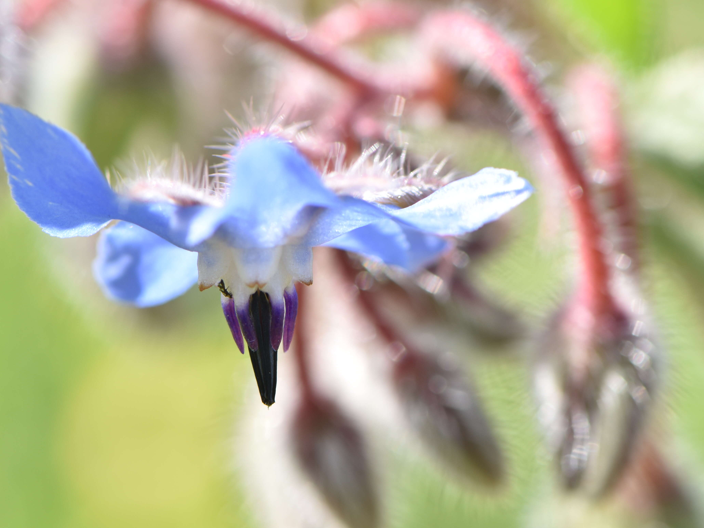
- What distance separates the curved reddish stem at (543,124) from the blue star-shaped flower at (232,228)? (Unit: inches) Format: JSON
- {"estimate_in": 1.1}
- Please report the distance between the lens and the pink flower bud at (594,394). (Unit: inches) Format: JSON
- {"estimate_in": 3.6}
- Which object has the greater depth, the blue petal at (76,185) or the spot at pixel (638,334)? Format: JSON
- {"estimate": "spot at pixel (638,334)"}
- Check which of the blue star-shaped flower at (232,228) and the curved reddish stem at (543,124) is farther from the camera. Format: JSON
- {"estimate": "curved reddish stem"}
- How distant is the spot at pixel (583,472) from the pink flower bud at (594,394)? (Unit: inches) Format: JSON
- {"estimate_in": 0.2}
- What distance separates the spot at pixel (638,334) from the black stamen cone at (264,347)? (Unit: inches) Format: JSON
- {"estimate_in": 1.1}
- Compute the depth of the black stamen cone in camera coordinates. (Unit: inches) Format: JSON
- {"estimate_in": 2.9}
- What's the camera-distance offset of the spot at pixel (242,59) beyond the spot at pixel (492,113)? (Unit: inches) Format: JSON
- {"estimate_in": 0.8}
